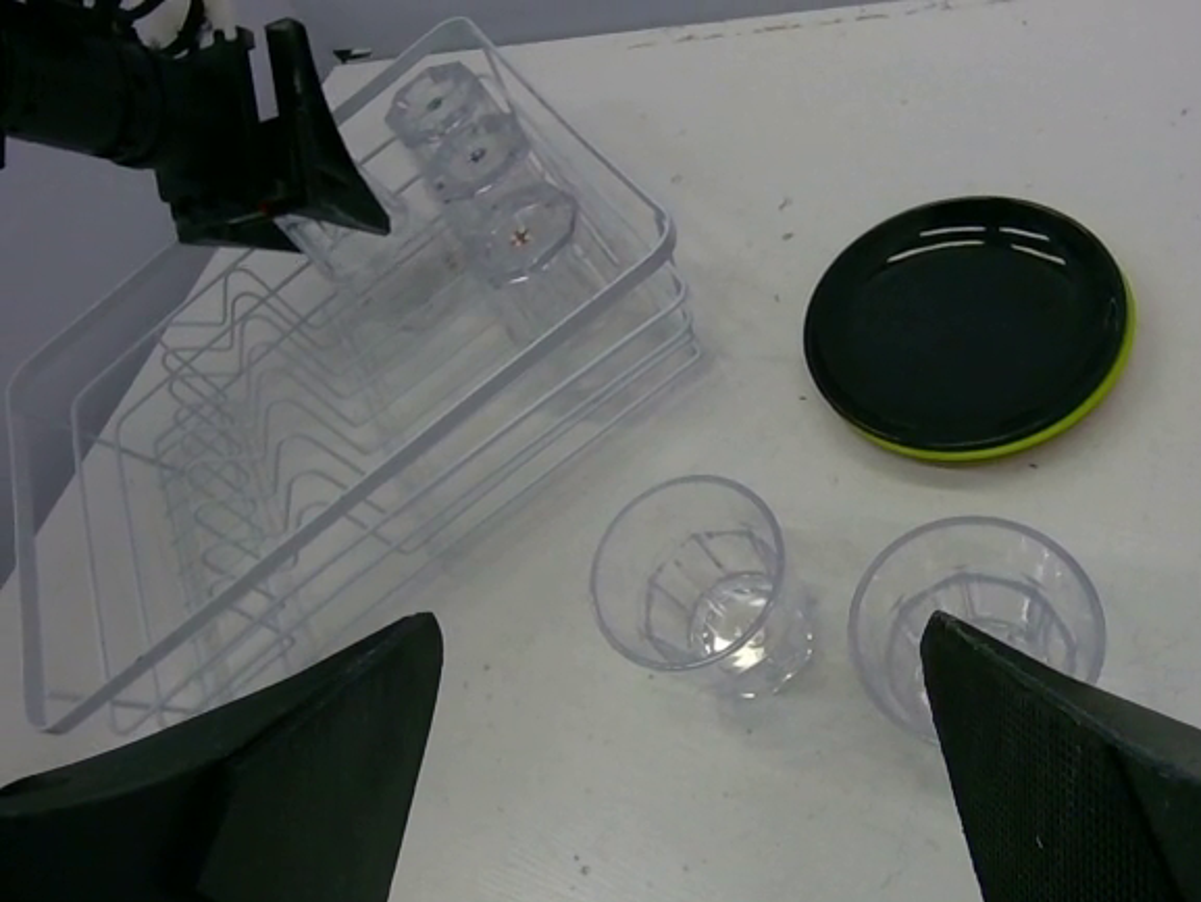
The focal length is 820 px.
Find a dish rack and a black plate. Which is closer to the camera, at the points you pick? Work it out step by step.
Dish rack: at (313, 432), depth ~ 59.1 cm
Black plate: at (968, 328), depth ~ 40.2 cm
Depths: 40.2 < 59.1
Closer: black plate
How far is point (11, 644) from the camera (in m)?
0.614
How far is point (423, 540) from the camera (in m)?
0.505
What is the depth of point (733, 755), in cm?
37.8
